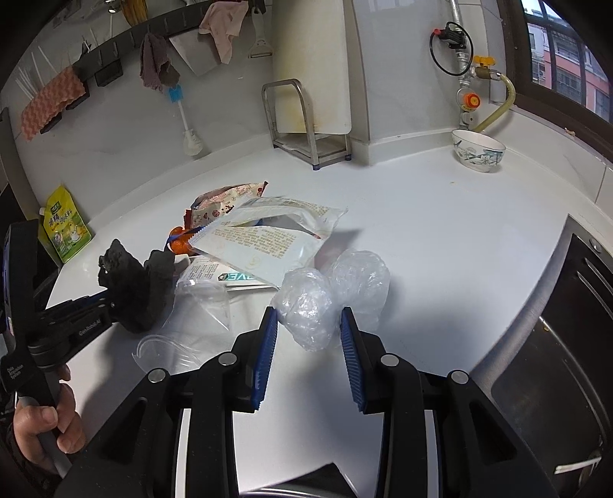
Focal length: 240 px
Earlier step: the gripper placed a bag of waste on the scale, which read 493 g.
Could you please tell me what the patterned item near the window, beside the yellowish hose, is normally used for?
Holding food, as a bowl
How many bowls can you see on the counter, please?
One bowl
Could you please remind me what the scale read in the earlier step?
493 g
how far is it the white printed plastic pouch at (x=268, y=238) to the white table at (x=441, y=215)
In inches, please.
8.6 inches
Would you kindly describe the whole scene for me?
This looks like a kitchen with a white counter, where empty packets and crumpled plastic bags are gathered in front of a black gripper. Cloths and utensils hang from a rail on the wall at the upper left, and a metal rack stands against the back wall. A patterned bowl sits near a window on the right, and a hand holds a black device at the lower left.
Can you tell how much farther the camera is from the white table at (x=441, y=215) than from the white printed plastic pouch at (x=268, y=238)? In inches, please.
2.7 inches
